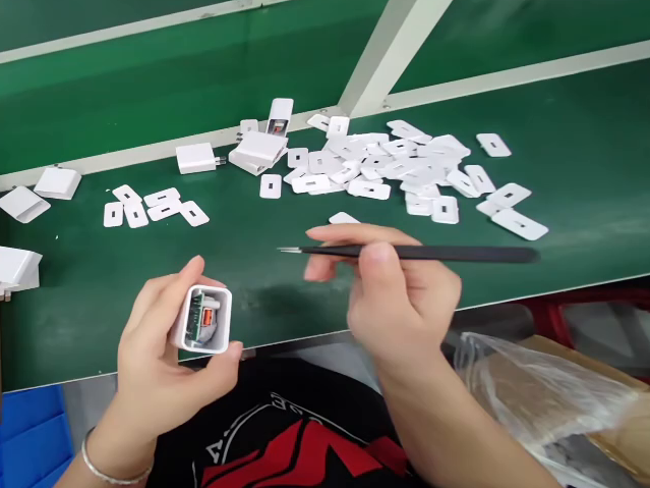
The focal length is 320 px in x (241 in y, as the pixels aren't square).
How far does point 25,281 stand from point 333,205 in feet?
1.314

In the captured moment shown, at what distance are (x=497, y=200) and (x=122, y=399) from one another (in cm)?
49.3

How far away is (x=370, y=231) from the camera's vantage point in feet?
0.726

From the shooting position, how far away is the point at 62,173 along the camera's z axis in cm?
34.6

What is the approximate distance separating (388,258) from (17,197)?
44.6 centimetres

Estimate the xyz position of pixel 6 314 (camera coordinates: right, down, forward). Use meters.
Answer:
(-0.363, 0.123, 0.287)

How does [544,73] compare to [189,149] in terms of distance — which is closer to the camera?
[189,149]

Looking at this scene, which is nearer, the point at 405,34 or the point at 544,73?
the point at 405,34

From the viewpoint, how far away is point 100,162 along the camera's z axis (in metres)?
0.392

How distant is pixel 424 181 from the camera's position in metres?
0.482

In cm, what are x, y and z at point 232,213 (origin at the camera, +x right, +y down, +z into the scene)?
(-11.1, -5.1, 41.4)

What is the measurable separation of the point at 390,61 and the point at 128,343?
0.482 m

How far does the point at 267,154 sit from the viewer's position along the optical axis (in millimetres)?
400

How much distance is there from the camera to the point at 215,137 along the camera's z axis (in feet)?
1.466

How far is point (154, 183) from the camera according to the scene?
1.319 ft

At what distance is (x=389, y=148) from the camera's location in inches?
19.78

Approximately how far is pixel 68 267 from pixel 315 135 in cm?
42.2

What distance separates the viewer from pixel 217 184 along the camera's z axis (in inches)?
16.85

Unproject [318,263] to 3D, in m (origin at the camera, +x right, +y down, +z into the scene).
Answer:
(-0.005, 0.016, 0.236)

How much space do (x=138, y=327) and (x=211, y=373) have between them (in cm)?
5.7
